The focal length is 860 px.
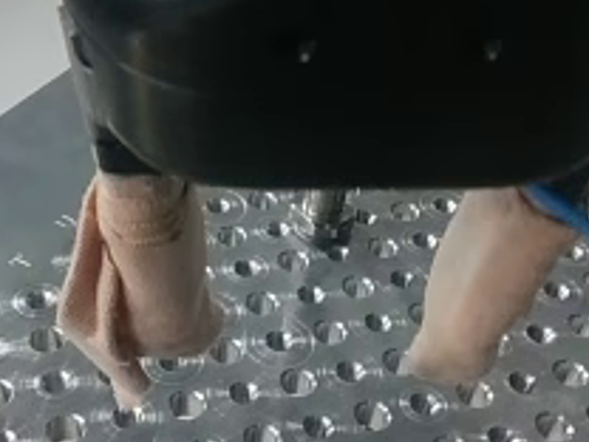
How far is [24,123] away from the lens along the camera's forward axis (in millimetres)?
282

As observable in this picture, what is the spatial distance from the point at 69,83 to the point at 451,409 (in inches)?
6.94

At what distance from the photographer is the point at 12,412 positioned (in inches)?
7.70

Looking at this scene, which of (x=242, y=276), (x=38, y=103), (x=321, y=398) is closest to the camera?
(x=321, y=398)

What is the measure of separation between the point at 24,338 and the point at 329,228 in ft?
0.311

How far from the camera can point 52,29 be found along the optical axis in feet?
1.092

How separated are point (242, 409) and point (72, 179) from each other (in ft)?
0.326

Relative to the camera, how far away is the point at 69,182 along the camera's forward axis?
0.262 meters

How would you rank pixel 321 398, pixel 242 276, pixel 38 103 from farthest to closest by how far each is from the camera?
pixel 38 103 > pixel 242 276 > pixel 321 398

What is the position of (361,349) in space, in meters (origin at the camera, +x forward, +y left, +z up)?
(0.224, -0.017, -0.034)

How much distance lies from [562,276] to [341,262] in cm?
6.6

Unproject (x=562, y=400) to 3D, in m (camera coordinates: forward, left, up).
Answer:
(0.219, -0.068, -0.046)

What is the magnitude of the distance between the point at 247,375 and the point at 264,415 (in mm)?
13

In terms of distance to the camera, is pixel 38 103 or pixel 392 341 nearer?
pixel 392 341

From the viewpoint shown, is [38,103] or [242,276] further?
[38,103]

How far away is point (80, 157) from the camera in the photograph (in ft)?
0.896

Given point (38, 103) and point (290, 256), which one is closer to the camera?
point (290, 256)

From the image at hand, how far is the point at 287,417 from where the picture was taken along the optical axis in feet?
0.672

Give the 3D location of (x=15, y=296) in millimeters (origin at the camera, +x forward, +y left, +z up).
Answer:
(224, 73, -20)

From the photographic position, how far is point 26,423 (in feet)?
0.636

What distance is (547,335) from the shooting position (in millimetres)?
238

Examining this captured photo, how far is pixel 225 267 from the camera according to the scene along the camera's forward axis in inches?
9.54
